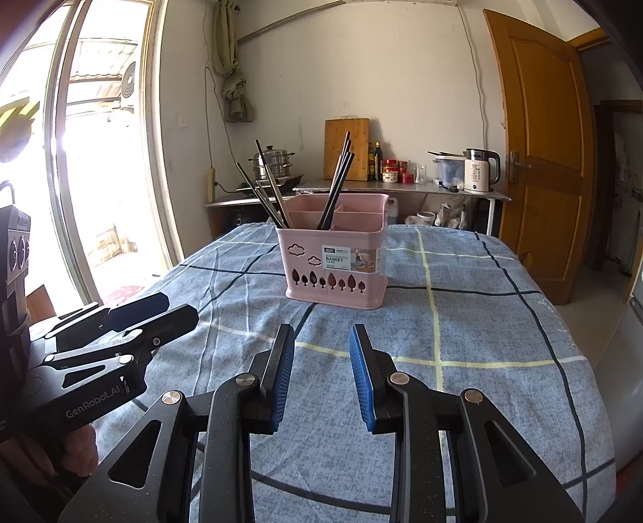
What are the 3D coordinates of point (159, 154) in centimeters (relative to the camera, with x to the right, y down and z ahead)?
(-93.1, -67.0, 109.7)

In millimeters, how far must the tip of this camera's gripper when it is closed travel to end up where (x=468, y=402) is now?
84

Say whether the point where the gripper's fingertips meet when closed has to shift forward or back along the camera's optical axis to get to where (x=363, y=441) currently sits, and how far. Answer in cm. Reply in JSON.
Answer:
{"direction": "forward", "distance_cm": 3.3}

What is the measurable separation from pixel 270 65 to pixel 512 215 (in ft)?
6.426

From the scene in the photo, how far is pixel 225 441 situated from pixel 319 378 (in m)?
0.193

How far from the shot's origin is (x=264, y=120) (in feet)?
5.231

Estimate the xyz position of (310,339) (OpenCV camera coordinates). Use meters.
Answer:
(-0.011, 0.081, 0.282)

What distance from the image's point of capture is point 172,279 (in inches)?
17.87

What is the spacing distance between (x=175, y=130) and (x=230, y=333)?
144.5cm

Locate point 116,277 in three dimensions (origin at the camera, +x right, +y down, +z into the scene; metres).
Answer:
(-2.427, 0.090, 2.218)

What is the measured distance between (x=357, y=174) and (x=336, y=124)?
0.388 meters

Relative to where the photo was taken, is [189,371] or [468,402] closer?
[468,402]

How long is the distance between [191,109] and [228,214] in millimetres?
802

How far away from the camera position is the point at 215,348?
27.5 cm

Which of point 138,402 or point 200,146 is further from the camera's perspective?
point 200,146

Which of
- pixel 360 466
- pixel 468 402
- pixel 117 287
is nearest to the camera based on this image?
pixel 468 402

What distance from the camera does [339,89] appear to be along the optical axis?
53.78 inches

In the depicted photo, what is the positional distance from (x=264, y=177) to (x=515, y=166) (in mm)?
1513

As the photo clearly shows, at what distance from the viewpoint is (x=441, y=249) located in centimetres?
49.3

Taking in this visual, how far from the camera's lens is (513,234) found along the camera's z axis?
1126 millimetres

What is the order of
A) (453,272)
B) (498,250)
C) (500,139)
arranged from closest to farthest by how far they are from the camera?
(453,272)
(498,250)
(500,139)

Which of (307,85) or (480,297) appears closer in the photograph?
(480,297)

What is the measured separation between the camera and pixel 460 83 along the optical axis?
108.6cm

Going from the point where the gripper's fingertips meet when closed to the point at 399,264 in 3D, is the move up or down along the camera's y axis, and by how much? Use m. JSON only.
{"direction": "up", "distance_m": 0.047}

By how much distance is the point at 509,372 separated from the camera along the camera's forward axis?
0.616 ft

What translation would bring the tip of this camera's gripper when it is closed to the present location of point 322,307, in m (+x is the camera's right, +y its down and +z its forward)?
(0.003, 0.014, 0.211)

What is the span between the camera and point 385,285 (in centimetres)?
36.7
